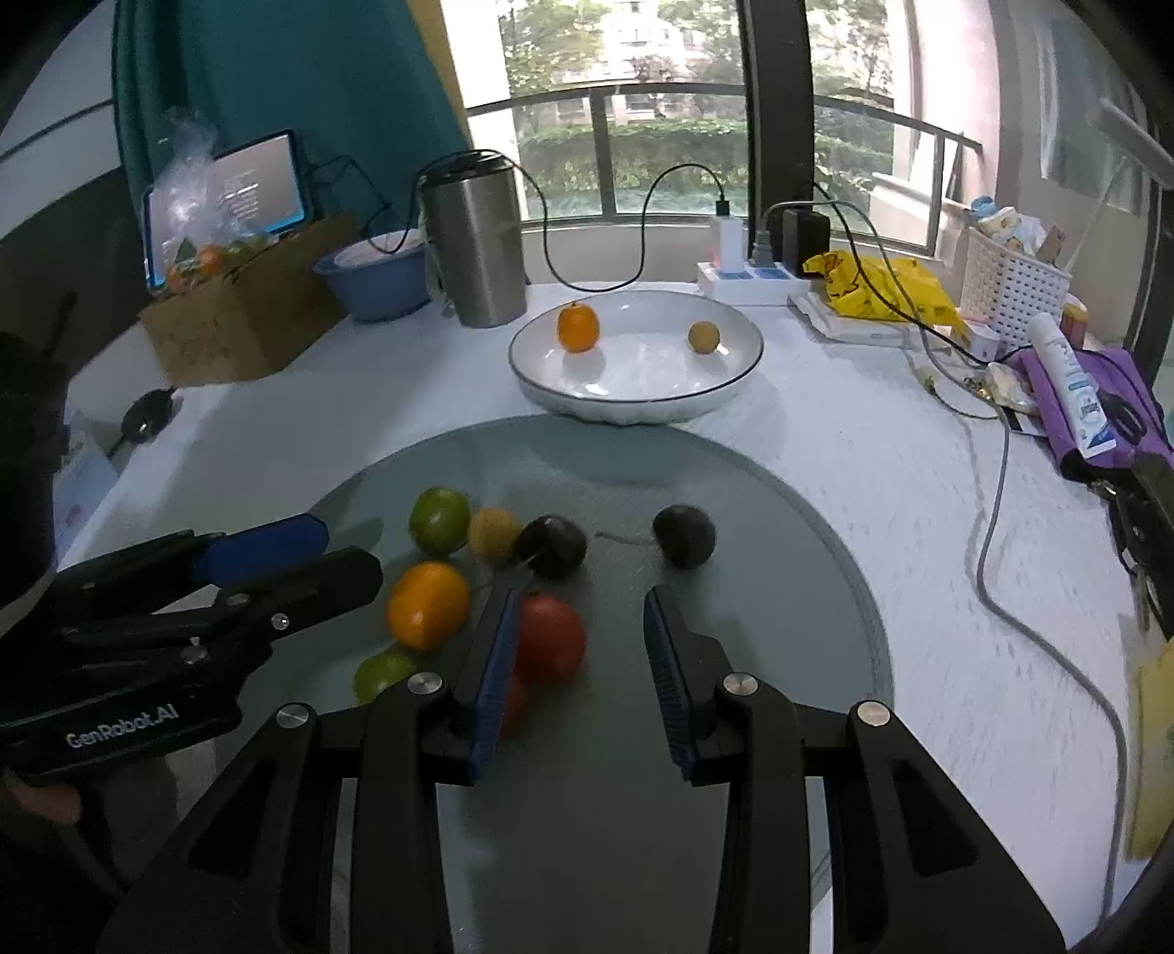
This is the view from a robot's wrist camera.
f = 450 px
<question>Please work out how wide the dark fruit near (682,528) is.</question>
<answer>0.024 meters.</answer>
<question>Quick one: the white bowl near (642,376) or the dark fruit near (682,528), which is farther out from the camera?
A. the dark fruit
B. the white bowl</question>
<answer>B.</answer>
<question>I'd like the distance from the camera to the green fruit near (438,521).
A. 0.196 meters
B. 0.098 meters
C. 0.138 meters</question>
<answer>A.</answer>
